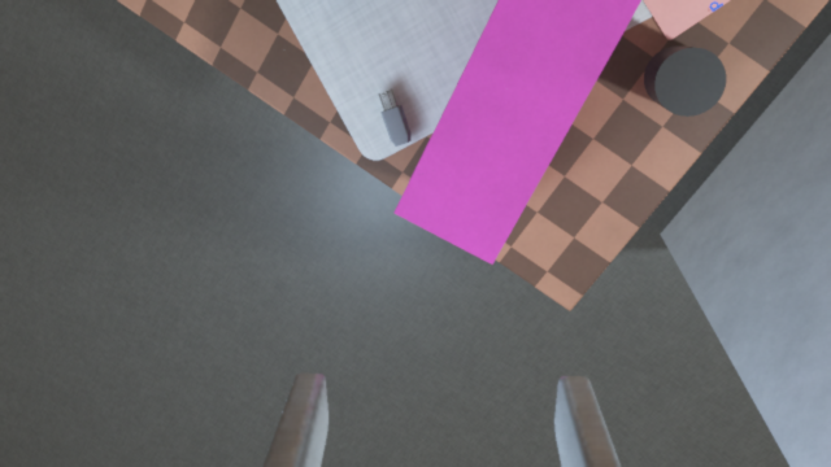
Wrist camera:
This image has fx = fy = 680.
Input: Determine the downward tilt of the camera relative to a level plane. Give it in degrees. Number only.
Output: 70
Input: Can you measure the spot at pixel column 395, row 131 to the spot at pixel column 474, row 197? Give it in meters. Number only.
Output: 0.164
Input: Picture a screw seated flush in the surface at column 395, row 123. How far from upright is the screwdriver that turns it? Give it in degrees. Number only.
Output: 1
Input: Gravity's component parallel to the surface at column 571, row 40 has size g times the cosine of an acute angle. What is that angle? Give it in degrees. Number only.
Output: 90
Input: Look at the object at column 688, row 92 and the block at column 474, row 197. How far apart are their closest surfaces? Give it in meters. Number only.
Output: 0.044
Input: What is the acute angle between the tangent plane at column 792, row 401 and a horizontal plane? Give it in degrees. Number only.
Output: 90
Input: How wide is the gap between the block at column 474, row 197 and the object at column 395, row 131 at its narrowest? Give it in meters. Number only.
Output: 0.026
